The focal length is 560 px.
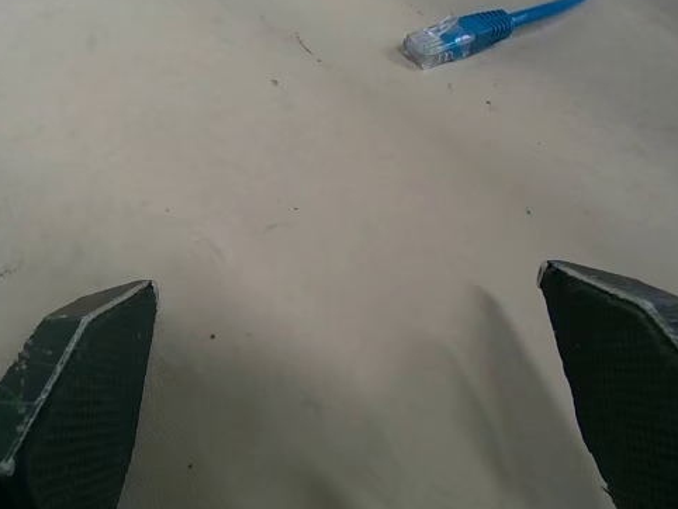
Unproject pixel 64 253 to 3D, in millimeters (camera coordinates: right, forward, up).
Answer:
(-55, 107, 0)

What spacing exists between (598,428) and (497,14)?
0.134 metres

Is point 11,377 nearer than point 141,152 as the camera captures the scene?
Yes

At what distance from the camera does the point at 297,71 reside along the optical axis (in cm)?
15.1

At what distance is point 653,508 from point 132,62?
143 mm

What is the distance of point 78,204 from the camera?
114mm

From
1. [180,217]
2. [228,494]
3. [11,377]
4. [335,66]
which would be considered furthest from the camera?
[335,66]

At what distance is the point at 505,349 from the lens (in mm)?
112

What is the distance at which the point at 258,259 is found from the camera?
114mm

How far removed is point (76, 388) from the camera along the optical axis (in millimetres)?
65

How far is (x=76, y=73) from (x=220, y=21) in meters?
0.044

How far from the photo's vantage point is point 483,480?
9.6 cm

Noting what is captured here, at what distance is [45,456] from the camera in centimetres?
5.8

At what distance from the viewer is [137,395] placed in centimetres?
8.7

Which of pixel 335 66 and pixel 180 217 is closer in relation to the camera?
pixel 180 217

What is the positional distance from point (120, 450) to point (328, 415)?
3.6 centimetres

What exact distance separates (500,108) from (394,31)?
0.135 feet

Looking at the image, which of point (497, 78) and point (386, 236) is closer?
point (386, 236)

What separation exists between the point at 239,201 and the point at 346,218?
24 millimetres

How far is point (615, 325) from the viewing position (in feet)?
0.264

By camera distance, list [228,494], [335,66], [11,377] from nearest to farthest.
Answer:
1. [11,377]
2. [228,494]
3. [335,66]

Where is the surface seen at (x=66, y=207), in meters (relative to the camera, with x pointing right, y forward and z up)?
(-0.057, 0.113, 0.010)

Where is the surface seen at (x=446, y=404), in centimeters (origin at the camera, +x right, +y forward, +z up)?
(2.0, 10.3, -2.8)
